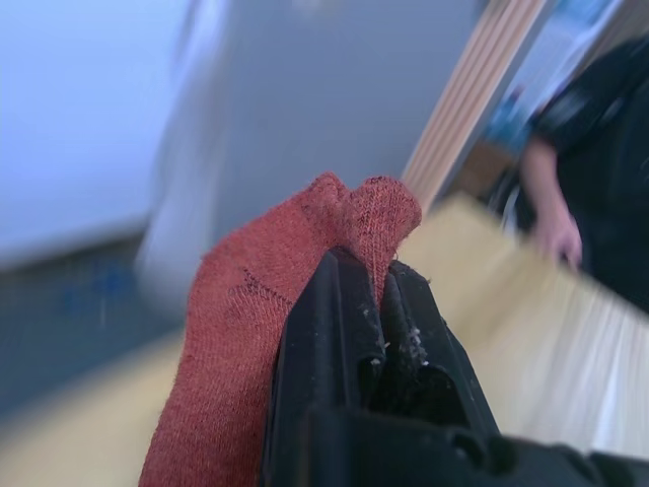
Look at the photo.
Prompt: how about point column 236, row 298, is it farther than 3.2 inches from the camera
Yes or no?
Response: yes

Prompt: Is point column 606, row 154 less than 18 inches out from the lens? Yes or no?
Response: no

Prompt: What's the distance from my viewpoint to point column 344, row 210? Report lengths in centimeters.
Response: 10.2 centimeters

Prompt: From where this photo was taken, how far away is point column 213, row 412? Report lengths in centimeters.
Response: 7.6 centimeters

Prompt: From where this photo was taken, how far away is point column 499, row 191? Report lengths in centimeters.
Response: 92.8 centimeters

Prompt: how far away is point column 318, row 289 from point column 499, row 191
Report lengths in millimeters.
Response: 956 millimeters

